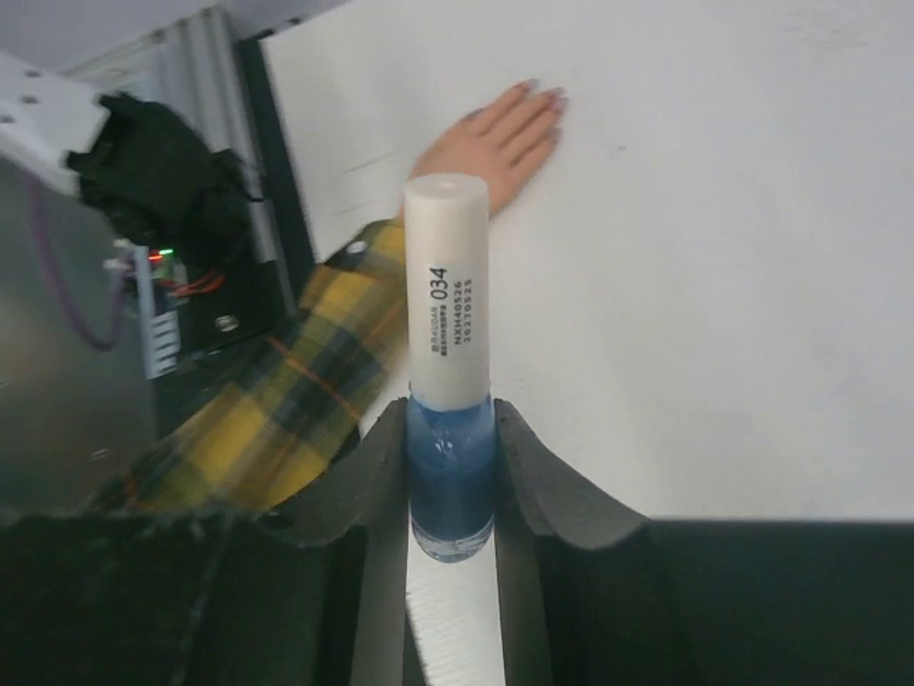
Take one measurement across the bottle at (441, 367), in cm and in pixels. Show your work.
Real span ≈ 1.6 cm
Opposite edges: (410, 368), (488, 367)
Apparent span = sqrt((488 - 410)^2 + (368 - 367)^2) = 78 px
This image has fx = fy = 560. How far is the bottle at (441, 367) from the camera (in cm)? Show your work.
Distance = focal length * real span / apparent span = 560 * 1.6 / 78 = 11.5 cm
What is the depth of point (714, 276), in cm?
40.7
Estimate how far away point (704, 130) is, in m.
0.448
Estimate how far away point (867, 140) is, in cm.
41.9
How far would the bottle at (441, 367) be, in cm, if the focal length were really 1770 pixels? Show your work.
Distance = focal length * real span / apparent span = 1770 * 1.6 / 78 = 36.3 cm
